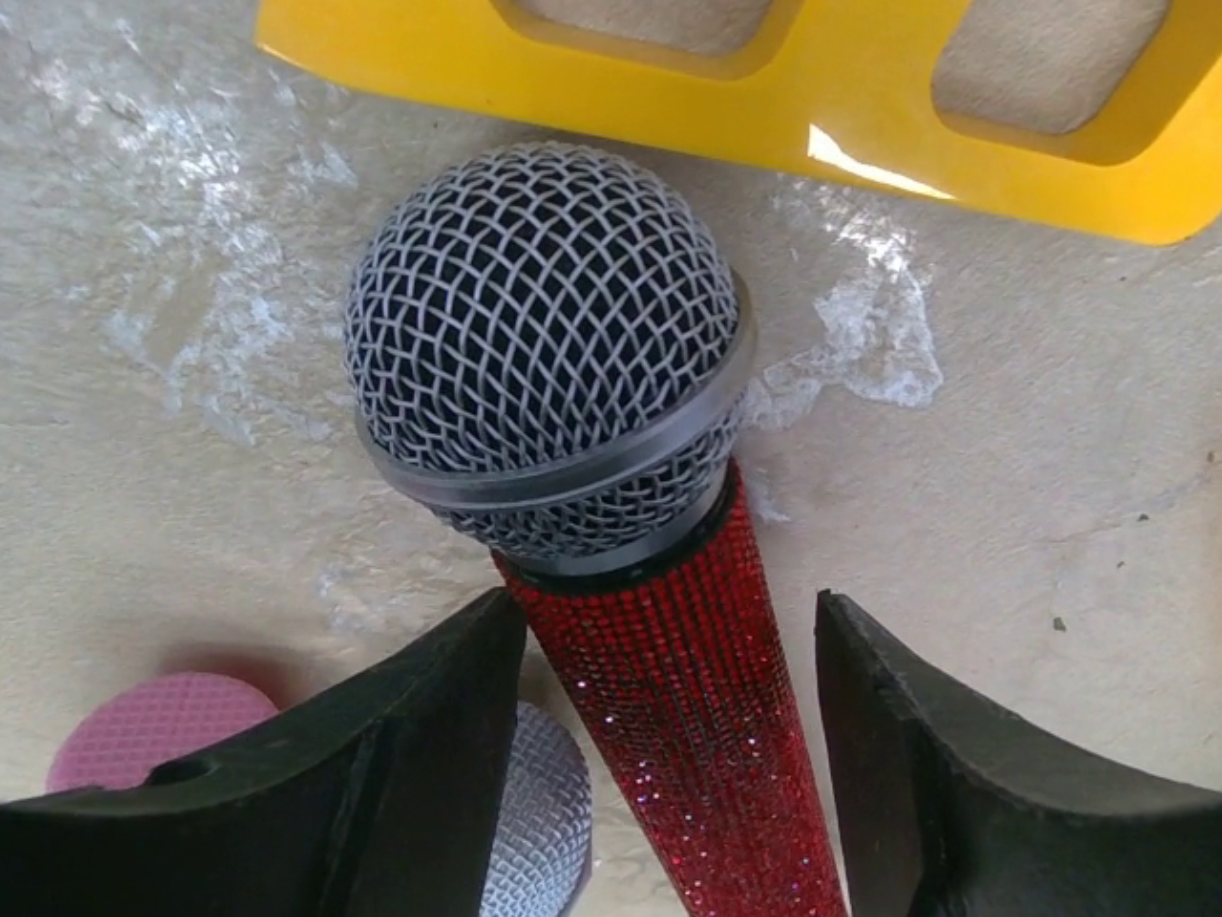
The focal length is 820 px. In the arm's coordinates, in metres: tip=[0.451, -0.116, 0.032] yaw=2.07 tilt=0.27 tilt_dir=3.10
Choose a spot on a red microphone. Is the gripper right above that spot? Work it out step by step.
Red microphone: pixel (550, 333)
Where the gripper would land: (669, 600)
Error right in the picture ≈ -0.014 m
Error up in the picture ≈ 0.066 m
Picture right, in the arm's axes = (cos(yaw), sin(yaw)) = (cos(2.07), sin(2.07)) = (-0.479, 0.878)
Picture up, in the arm's axes = (-sin(yaw), cos(yaw)) = (-0.878, -0.479)
Move = error right × picture right + error up × picture up = -0.014 × (-0.479, 0.878) + 0.066 × (-0.878, -0.479) = (-0.051, -0.044) m
Goal = tip + move = (0.451, -0.116) + (-0.051, -0.044) = (0.400, -0.160) m
Distance to move = √((-0.051)² + (-0.044)²) = 0.067 m
Lined up (within 0.02 m)? 0.067 ≥ 0.02, so no
